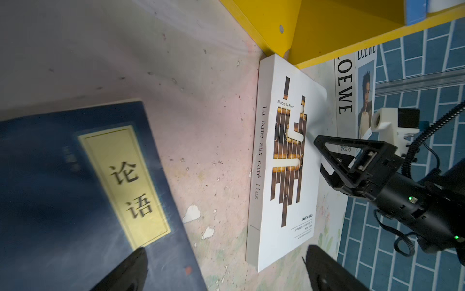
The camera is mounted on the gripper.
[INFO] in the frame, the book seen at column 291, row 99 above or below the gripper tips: above
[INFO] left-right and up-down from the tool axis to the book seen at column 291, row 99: right by 3.9 inches / up by 2.1 inches
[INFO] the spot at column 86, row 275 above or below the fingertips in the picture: below
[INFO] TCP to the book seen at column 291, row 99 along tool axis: 7.3 inches
